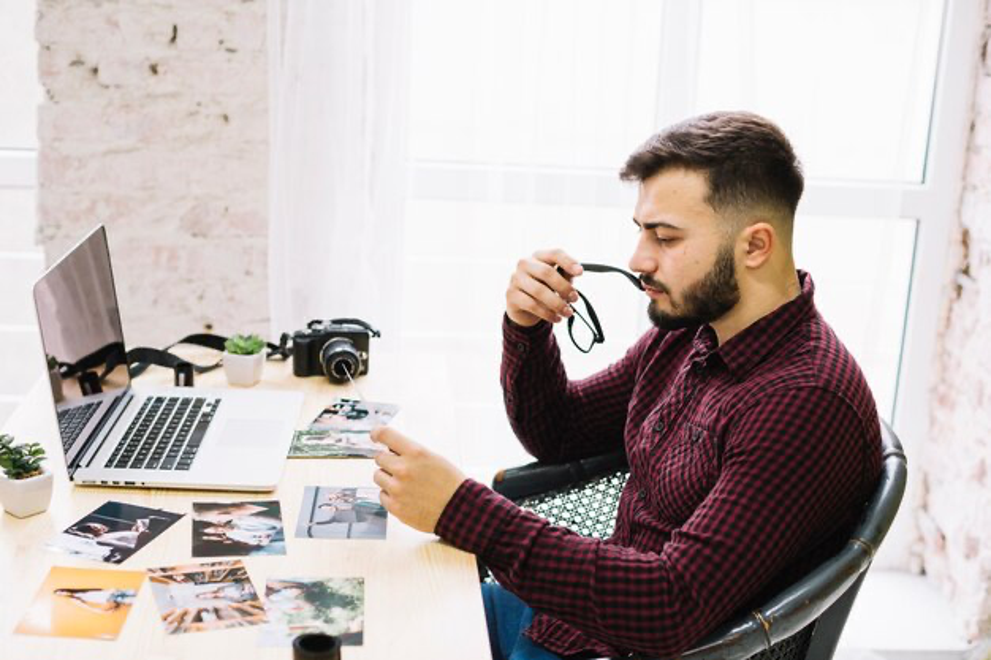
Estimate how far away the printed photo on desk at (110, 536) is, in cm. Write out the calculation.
Edge pixels: (52, 547), (183, 514)
Real size ≈ 17.3 cm
Size in pixels = √((183 − 52)² + (547 − 514)²) = 135 px
Focal length ≈ 1060 px
Depth = focal length × real size ÷ size in pixels = 1060 × 17.3 ÷ 135 = 135.8 cm
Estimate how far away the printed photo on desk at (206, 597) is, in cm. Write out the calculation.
Edge pixels: (155, 602), (256, 591)
Real size ≈ 11.7 cm
Size in pixels = √((256 − 155)² + (602 − 591)²) = 102 px
Depth = focal length × real size ÷ size in pixels = 1060 × 11.7 ÷ 102 = 121.6 cm
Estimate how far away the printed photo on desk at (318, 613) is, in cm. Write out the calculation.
Edge pixels: (265, 611), (364, 611)
Real size ≈ 11.3 cm
Size in pixels = 364 − 265 = 99 px
Depth = focal length × real size ÷ size in pixels = 1060 × 11.3 ÷ 99 = 121.0 cm
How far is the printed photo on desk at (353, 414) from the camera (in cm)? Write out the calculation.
Edge pixels: (318, 414), (395, 416)
Real size ≈ 13.3 cm
Size in pixels = √((395 − 318)² + (416 − 414)²) = 77 px
Depth = focal length × real size ÷ size in pixels = 1060 × 13.3 ÷ 77 = 183.1 cm
